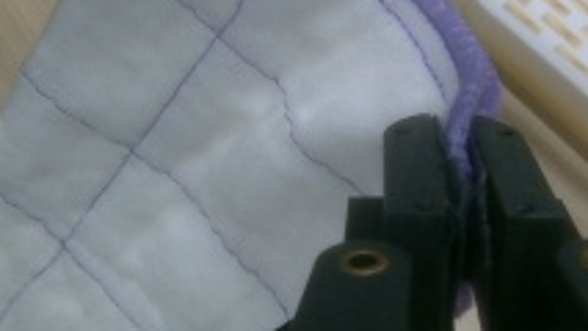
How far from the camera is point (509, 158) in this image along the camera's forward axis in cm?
8.5

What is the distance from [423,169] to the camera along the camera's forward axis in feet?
0.274

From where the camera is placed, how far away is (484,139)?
0.299 ft

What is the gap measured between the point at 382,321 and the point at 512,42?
205 mm

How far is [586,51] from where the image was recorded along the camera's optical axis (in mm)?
236

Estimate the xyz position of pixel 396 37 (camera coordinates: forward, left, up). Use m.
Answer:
(0.111, -0.019, 0.024)

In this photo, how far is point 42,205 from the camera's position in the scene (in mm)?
217

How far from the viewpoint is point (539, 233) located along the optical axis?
7.1cm

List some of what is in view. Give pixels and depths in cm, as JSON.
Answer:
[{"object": "purple hem", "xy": [456, 42], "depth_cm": 11.1}]

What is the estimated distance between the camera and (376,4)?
0.362ft

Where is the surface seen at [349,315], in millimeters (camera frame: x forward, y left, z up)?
(61, -6, -15)

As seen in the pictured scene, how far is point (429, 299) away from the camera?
0.076 metres

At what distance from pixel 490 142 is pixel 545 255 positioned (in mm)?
24
